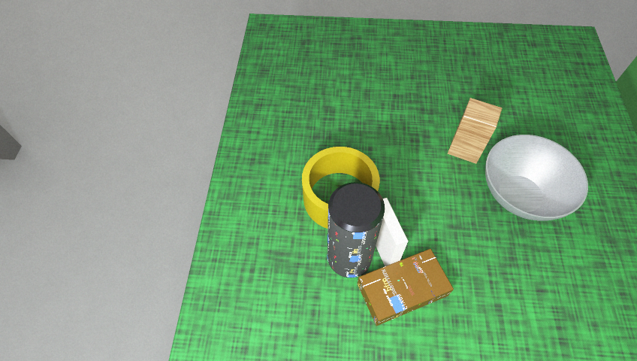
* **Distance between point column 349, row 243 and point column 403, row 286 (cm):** 10.0 centimetres
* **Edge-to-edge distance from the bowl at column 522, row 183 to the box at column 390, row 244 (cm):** 13.1 centimetres
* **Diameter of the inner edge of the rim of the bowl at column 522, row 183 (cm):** 11.4 centimetres
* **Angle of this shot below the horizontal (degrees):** 59°
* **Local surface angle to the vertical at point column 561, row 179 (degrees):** 35°
